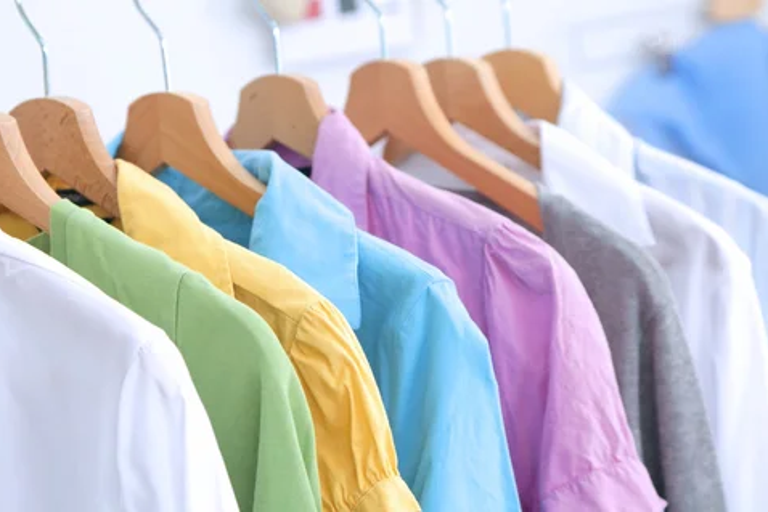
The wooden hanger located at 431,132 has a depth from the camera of 5.3 feet.
